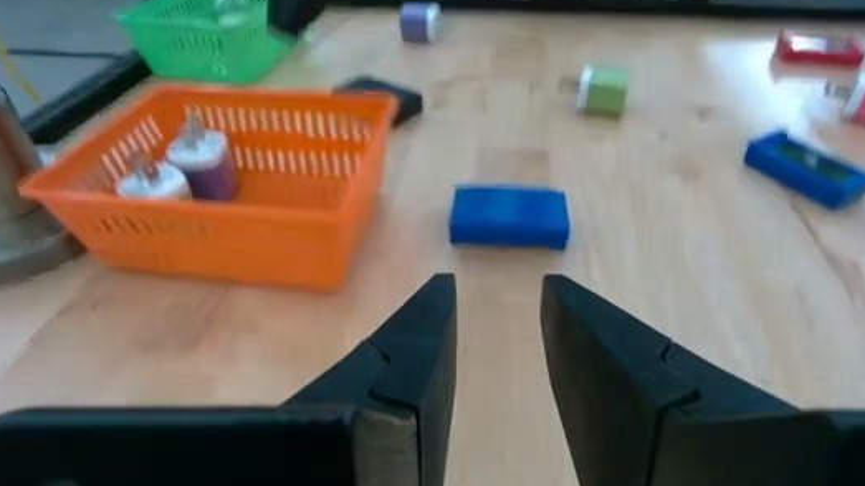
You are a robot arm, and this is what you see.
Q: I need to line up with the blue block @ [511, 215]. How far sideways?
A) 0.9 in to the left
B) 0.9 in to the right
A: B
Q: Given the gripper's current pointing direction, how far ahead of the fingertips is the blue block @ [511, 215]?
A) 3.1 in
B) 6.5 in
C) 1.5 in
A: B
